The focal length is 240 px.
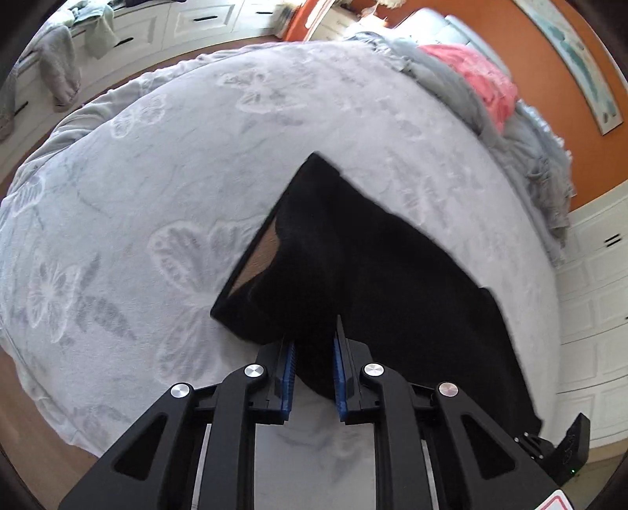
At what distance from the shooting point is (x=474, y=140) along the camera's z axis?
2.396 ft

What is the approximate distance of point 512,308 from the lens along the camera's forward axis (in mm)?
410

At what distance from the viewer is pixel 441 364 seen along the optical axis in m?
0.220

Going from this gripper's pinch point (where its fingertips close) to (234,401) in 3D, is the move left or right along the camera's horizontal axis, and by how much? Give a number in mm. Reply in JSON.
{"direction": "left", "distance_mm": 23}

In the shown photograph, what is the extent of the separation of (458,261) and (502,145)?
99.3 centimetres

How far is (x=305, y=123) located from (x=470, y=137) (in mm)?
797

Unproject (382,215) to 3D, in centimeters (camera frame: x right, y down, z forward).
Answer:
(6.0, -4.3, 21.1)

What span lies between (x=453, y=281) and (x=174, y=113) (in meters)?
0.366

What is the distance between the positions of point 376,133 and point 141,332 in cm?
38.4

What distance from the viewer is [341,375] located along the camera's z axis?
7.6cm

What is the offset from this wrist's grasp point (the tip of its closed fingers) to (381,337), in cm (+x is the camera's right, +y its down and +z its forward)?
(5.4, 2.6, 5.8)

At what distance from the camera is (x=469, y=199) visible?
17.09 inches

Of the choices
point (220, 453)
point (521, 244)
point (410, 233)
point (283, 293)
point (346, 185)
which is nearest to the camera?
point (220, 453)

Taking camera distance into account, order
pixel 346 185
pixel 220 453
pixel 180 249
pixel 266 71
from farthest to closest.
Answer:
pixel 266 71
pixel 346 185
pixel 180 249
pixel 220 453

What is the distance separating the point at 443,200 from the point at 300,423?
1.259ft

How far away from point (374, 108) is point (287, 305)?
16.12 inches

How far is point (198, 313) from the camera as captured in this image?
0.154 metres

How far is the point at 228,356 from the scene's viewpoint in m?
0.153

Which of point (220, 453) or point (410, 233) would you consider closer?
point (220, 453)

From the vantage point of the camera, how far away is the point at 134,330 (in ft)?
0.419

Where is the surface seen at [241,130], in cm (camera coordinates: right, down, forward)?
(-7.6, -13.6, 21.6)

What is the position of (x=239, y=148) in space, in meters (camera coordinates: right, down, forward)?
(-0.074, -0.111, 0.209)

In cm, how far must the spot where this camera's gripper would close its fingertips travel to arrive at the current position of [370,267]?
8.8

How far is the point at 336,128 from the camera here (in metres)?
0.286

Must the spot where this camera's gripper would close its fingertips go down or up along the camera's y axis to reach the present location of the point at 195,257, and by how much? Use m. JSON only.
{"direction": "up", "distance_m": 0.039}

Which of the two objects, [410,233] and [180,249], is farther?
[410,233]
